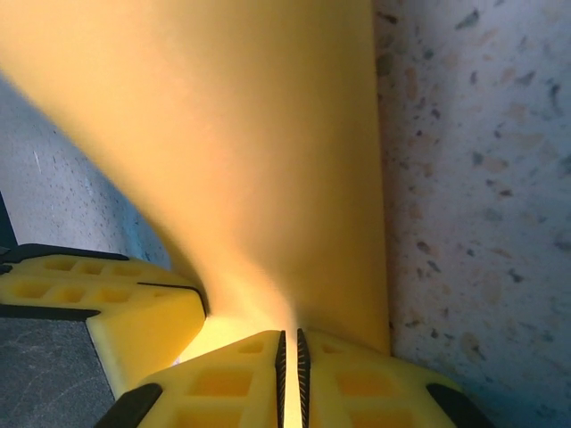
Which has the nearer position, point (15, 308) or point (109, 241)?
point (15, 308)

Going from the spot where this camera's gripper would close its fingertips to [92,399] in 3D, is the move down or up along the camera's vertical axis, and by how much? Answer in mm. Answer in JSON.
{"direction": "down", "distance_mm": 19}

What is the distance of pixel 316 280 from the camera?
82 millimetres

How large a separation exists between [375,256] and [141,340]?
8.0cm

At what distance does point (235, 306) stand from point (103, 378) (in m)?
0.04

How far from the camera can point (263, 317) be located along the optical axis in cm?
10.4

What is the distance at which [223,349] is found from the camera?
77 mm

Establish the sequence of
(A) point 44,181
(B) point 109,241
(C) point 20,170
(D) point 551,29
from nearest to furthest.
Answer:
1. (D) point 551,29
2. (B) point 109,241
3. (A) point 44,181
4. (C) point 20,170

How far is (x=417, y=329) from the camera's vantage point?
0.07 meters

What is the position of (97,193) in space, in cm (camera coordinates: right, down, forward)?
(-10.4, -1.3, 19.2)

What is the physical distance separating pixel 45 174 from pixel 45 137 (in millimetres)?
47

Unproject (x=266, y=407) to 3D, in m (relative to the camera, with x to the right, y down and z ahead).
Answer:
(-0.003, 0.031, 0.056)

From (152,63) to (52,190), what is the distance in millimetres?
236

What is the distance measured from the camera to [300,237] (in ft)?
0.27

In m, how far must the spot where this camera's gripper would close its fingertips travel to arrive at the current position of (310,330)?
0.01

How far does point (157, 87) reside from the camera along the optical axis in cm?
9.4

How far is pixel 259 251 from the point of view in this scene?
0.09 m

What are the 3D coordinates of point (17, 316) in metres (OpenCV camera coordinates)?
(-0.071, 0.026, 0.092)

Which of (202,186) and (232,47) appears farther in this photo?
(202,186)

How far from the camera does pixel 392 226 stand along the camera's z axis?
0.220 feet

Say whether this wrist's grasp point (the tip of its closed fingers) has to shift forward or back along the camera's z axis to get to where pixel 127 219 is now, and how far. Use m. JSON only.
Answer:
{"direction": "forward", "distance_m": 0.076}

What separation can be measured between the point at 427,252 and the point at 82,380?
3.97 inches

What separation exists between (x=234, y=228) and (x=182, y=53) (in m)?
0.05

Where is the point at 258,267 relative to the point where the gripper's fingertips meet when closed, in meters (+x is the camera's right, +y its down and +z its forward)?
(-0.009, -0.021, 0.002)

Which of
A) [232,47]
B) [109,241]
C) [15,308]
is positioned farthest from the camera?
[109,241]

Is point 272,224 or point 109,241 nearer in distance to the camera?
point 272,224

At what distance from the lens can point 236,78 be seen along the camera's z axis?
2.93 inches
